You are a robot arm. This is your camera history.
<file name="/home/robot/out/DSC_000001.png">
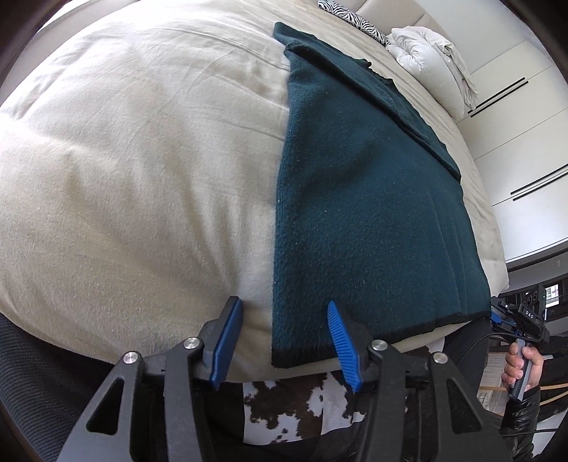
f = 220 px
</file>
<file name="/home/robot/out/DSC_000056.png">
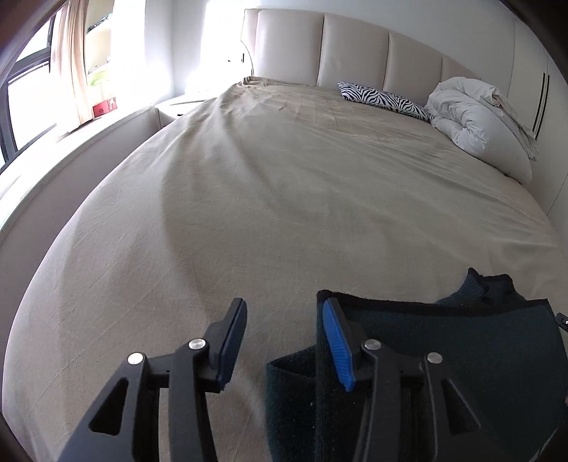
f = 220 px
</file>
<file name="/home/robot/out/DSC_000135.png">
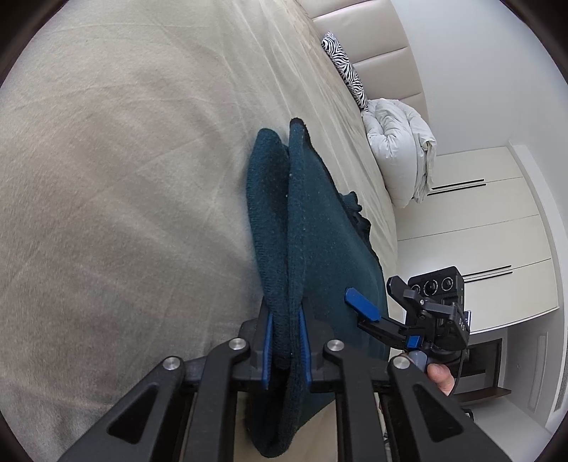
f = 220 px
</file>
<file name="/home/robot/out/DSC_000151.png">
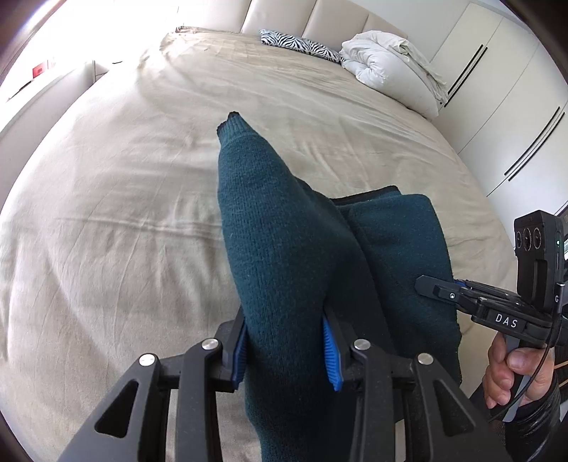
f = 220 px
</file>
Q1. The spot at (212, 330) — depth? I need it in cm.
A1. Approx. 16 centimeters.

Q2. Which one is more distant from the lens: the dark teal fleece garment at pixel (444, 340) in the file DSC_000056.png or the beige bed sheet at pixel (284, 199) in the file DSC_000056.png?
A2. The beige bed sheet.

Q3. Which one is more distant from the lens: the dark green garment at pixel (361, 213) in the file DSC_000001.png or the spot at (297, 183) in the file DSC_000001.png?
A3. The dark green garment at pixel (361, 213) in the file DSC_000001.png.

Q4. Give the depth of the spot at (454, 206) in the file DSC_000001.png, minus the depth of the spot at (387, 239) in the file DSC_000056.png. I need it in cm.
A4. 9 centimeters.

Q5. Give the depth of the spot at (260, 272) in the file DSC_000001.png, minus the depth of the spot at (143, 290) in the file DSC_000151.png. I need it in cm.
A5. -3 centimeters.

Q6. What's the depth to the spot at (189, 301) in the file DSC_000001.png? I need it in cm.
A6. Approx. 10 centimeters.

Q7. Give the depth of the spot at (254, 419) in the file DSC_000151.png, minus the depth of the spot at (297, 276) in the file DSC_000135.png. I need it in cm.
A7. -5 centimeters.

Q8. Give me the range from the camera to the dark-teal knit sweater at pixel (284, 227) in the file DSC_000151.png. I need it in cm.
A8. Approx. 11 centimeters.

